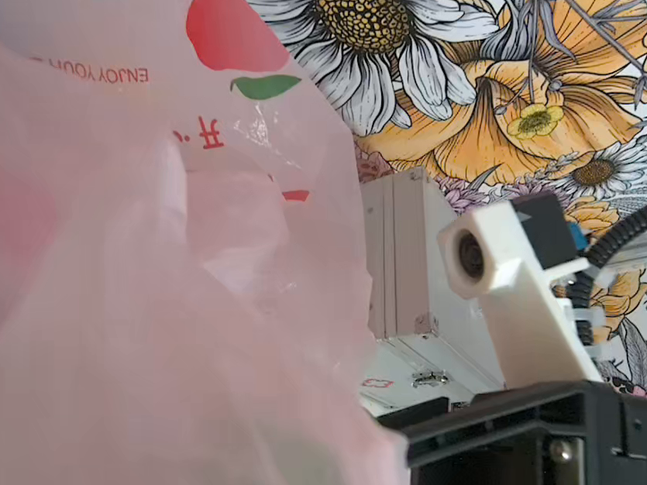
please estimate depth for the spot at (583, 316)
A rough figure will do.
22 cm.
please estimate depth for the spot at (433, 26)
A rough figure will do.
55 cm.
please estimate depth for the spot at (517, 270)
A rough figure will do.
20 cm.
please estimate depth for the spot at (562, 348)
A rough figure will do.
19 cm.
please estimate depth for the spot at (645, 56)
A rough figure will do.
56 cm.
